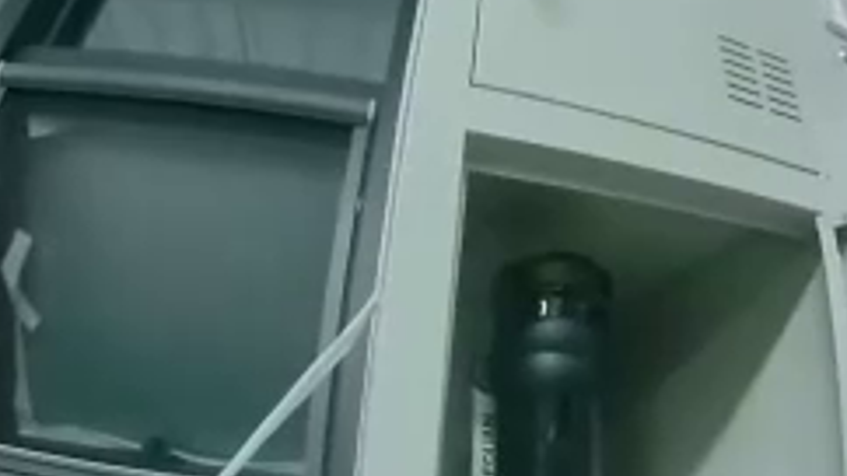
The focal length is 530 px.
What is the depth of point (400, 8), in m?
1.264
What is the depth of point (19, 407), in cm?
97.5
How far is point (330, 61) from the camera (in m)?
1.328
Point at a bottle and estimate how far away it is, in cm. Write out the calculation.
Position in the image: (547, 397)
Opposite edges: (489, 392), (604, 398)
Size in the image = sqrt((604 - 489)^2 + (398 - 392)^2) = 115 px
Physical size ≈ 7.7 cm
Distance from the camera = focal length * physical size / size in the image = 530 * 7.7 / 115 = 35.5 cm
